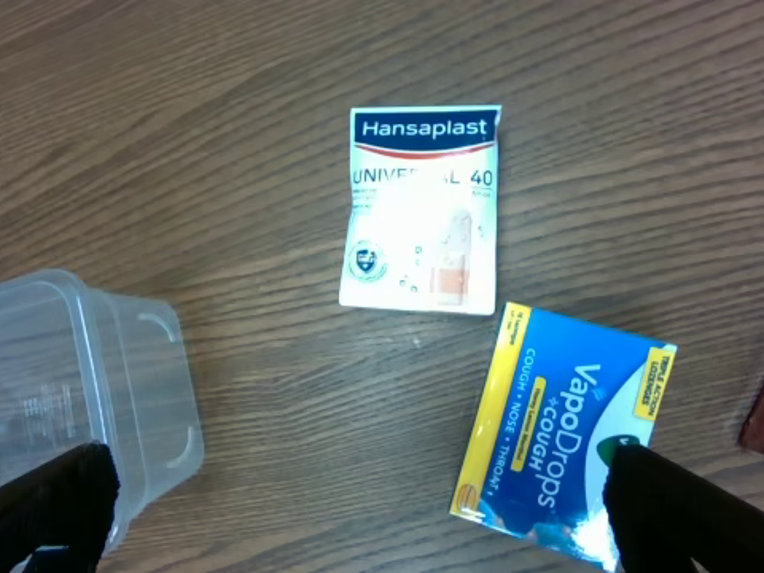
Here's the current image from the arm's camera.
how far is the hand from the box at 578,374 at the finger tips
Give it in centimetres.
I estimate 18.8 centimeters.
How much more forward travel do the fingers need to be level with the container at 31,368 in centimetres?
22.3 centimeters ahead.
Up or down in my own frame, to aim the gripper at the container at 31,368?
Go down.
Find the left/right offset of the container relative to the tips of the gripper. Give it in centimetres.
Around 22.3 centimeters left.
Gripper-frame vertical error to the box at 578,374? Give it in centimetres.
It's 7.1 centimeters down in the gripper's frame.
